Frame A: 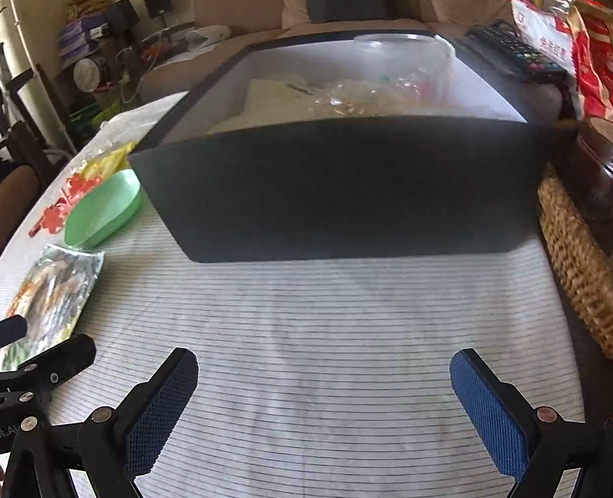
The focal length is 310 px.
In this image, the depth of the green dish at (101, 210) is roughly 36.9 centimeters.
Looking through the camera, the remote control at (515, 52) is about 23.3 centimeters away.
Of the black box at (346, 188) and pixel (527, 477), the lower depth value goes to pixel (527, 477).
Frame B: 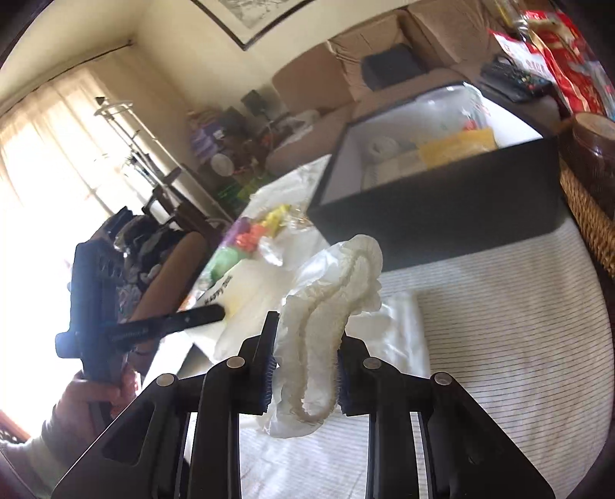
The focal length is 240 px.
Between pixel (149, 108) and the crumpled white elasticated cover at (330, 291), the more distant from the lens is pixel (149, 108).
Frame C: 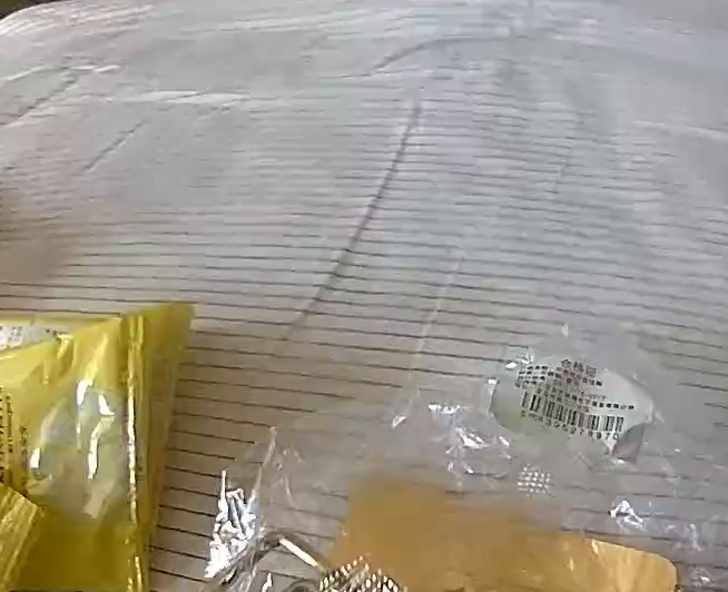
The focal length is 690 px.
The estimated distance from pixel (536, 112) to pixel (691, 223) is 7.0 centimeters.
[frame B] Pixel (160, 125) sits 163.3 centimeters from the camera.
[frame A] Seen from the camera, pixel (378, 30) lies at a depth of 35.6 centimeters.
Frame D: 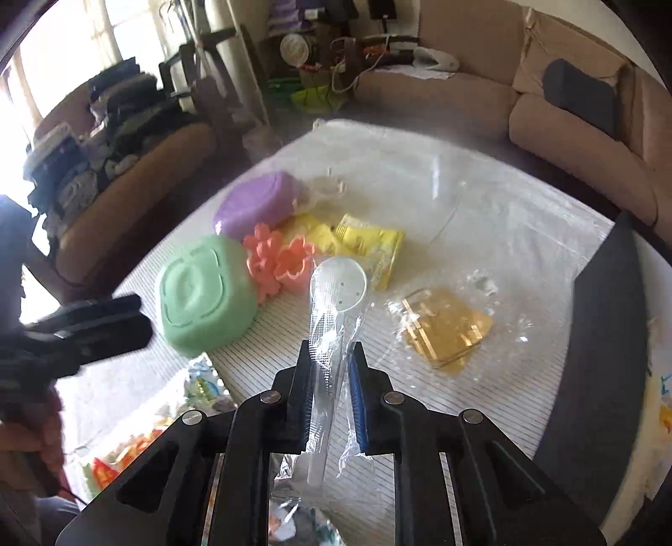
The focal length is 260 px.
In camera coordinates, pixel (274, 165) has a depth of 40.8 centimeters.
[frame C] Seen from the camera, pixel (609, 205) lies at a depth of 19.0 centimeters.
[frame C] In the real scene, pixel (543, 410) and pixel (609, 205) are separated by 7.6 centimeters, point to point.
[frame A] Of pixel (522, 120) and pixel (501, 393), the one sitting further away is pixel (522, 120).
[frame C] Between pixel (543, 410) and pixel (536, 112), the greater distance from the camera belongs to pixel (536, 112).
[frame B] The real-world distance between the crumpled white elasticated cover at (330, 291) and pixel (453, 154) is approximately 32.5 centimeters.
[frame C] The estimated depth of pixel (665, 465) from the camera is 13.2 centimeters.
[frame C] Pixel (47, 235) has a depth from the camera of 22.1 centimeters.
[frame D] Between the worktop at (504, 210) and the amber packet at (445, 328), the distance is 19.3 centimeters.
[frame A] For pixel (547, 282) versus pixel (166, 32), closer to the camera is pixel (547, 282).
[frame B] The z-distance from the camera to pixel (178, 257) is 108.7 centimeters.
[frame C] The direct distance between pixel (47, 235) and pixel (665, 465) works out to 20.3 centimeters.
